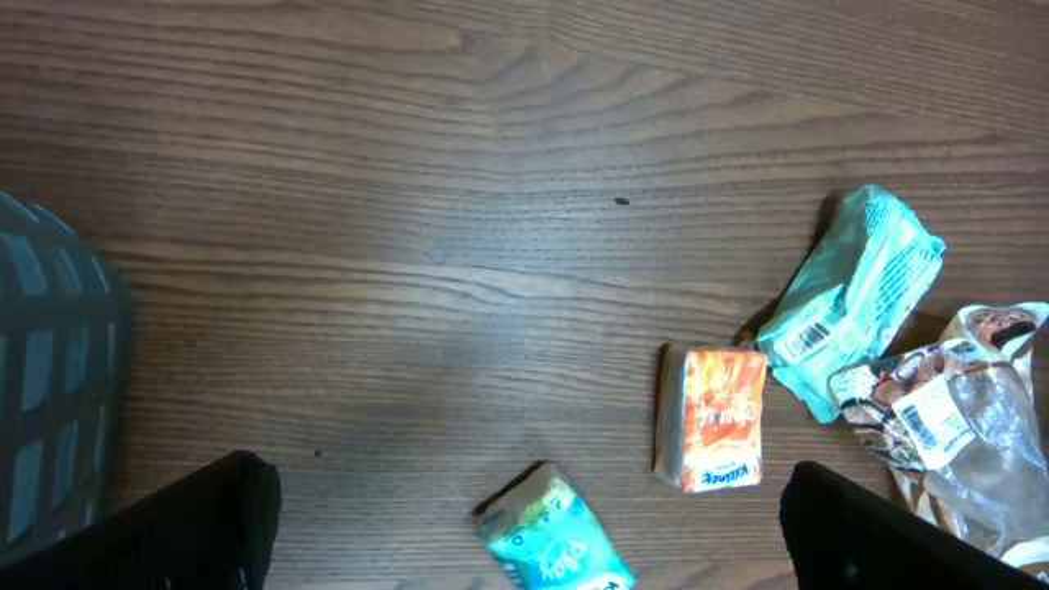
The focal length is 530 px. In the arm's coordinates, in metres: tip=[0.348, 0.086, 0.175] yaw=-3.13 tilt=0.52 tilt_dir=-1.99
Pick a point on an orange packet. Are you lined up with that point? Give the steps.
Orange packet: pixel (708, 418)
Going straight down, the gripper lands at: (443, 365)
Gap right in the image ≈ 0.136 m
Gap up in the image ≈ -0.028 m
Image right, in the arm's axes = (cos(yaw), sin(yaw)) = (cos(-3.13), sin(-3.13)) = (-1.000, -0.012)
Image up, in the arm's axes = (-sin(yaw), cos(yaw)) = (0.012, -1.000)
Move = gap right × image right + gap up × image up = 0.136 × (-1.000, -0.012) + (-0.028) × (0.012, -1.000) = (-0.136, 0.026) m
Goal = tip + move = (0.348, 0.086) + (-0.136, 0.026) = (0.212, 0.112) m
Distance to move = √((-0.136)² + 0.026²) = 0.138 m
Lined up (within 0.02 m)? 0.138 ≥ 0.02, so no
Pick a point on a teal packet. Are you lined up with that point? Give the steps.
Teal packet: pixel (869, 271)
Going straight down, the gripper lands at: (443, 365)
Gap right in the image ≈ 0.231 m
Gap up in the image ≈ 0.051 m
Image right, in the arm's axes = (cos(yaw), sin(yaw)) = (cos(-3.13), sin(-3.13)) = (-1.000, -0.012)
Image up, in the arm's axes = (-sin(yaw), cos(yaw)) = (0.012, -1.000)
Move = gap right × image right + gap up × image up = 0.231 × (-1.000, -0.012) + 0.051 × (0.012, -1.000) = (-0.230, -0.054) m
Goal = tip + move = (0.348, 0.086) + (-0.230, -0.054) = (0.118, 0.032) m
Distance to move = √((-0.230)² + (-0.054)²) = 0.236 m
Lined up (within 0.02 m)? 0.236 ≥ 0.02, so no
